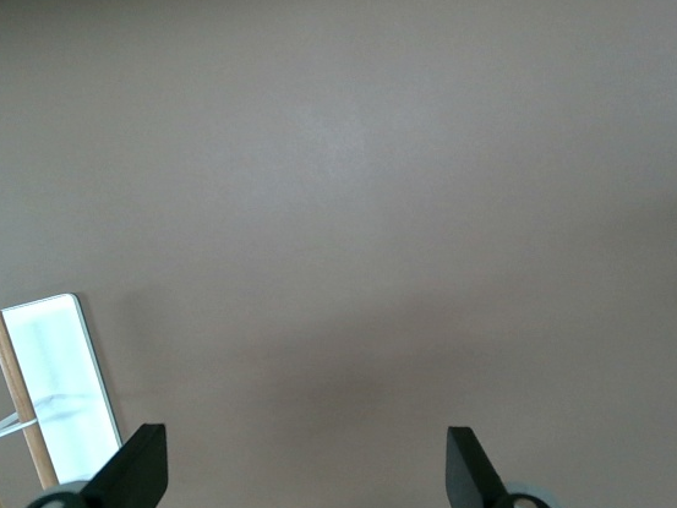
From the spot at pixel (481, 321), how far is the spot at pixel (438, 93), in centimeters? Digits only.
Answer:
27.0
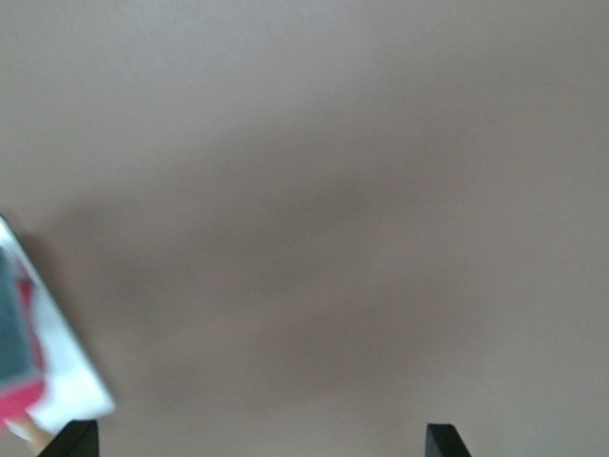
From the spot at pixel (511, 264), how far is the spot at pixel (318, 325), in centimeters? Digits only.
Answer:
21.8
